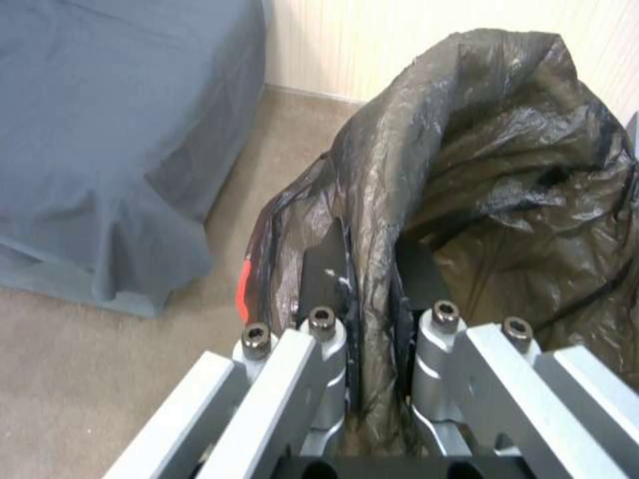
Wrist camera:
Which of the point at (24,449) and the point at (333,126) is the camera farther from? point at (333,126)
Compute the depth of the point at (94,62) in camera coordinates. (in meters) 0.558
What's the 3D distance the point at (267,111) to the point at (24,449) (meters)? 0.852
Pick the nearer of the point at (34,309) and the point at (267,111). point at (34,309)
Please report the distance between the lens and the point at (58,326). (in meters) 0.608
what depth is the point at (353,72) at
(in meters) 1.099
